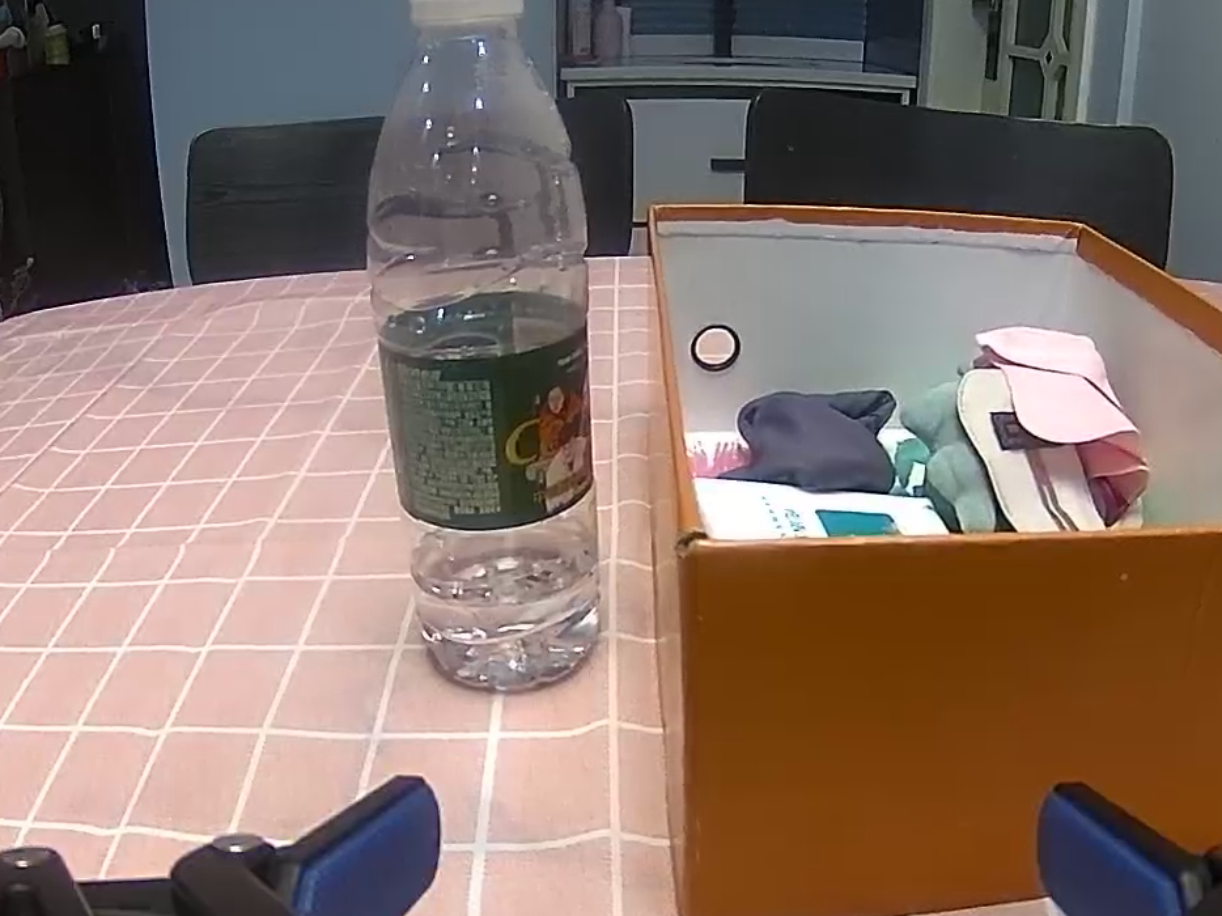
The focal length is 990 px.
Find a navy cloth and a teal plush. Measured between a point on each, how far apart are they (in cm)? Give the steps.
Navy cloth: pixel (805, 439), depth ≈ 34.8 cm
Teal plush: pixel (957, 486), depth ≈ 35.6 cm
Gap in the image plane ≈ 5.9 cm
Depth gap = 35.6 - 34.8 = 0.8 cm
Straight-line distance = √(gap in the image plane² + depth gap²) = √(5.9² + 0.8²) = 6.0 cm
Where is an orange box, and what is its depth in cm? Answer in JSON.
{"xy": [877, 711], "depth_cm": 20.3}
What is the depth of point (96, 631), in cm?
33.1
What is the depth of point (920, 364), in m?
0.479
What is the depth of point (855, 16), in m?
2.379
